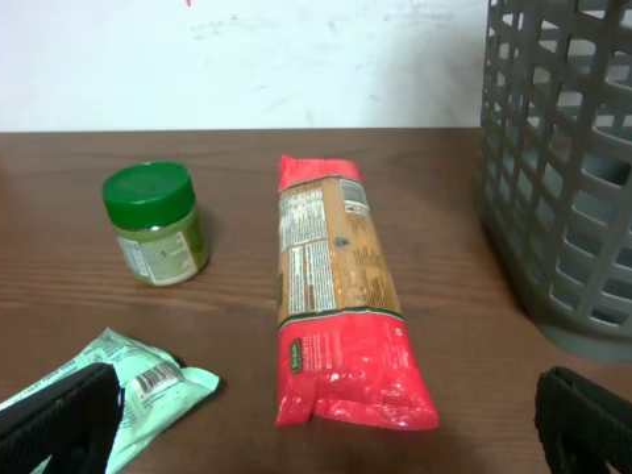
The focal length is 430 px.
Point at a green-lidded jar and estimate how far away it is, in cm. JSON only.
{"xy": [146, 192], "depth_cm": 31.6}
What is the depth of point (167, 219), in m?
0.32
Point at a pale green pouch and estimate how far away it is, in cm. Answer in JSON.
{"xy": [163, 387], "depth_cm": 24.0}
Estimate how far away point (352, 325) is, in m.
0.27
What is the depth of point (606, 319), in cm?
27.1
